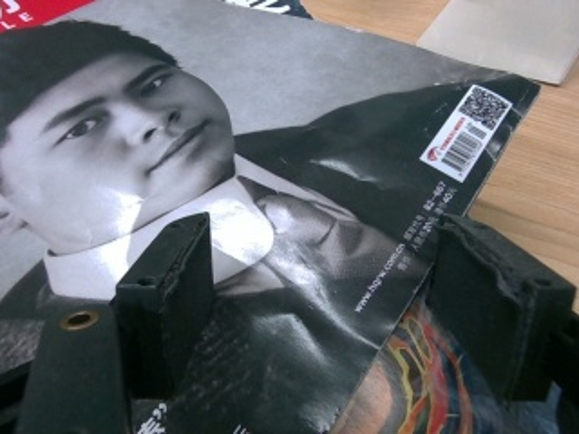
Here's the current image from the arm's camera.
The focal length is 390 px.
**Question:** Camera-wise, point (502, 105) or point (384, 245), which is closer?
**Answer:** Point (384, 245).

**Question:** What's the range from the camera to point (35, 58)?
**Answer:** 17.5 cm.

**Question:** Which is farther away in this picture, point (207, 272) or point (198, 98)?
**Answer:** Point (198, 98).

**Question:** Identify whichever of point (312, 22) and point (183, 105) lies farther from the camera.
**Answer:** Point (312, 22).

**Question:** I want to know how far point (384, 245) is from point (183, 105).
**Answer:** 9.6 cm.

